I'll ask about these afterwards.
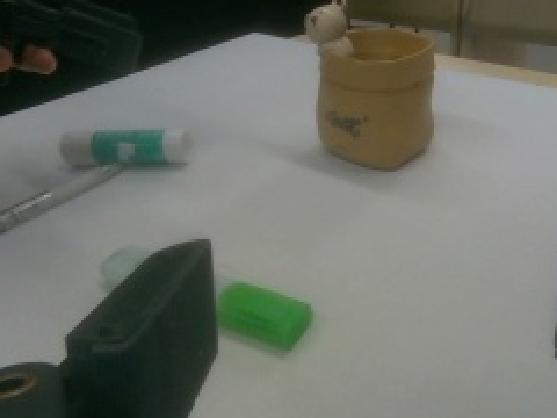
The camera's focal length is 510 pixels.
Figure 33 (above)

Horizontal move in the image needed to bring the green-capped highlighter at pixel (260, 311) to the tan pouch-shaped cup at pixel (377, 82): right.
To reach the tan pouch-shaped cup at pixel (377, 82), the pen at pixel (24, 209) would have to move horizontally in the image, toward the right.
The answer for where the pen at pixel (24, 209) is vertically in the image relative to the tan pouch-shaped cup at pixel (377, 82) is down.
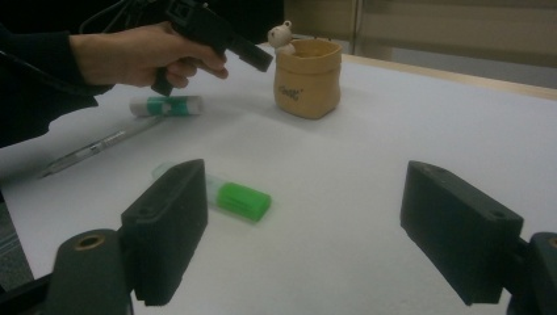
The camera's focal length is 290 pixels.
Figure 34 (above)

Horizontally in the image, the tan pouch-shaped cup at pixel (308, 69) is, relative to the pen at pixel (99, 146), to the right.
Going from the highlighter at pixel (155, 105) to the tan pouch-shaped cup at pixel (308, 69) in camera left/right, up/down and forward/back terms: 0.19 m to the right, 0.03 m up and 0.06 m back.
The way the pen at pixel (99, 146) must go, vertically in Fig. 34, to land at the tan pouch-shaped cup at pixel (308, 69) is up.
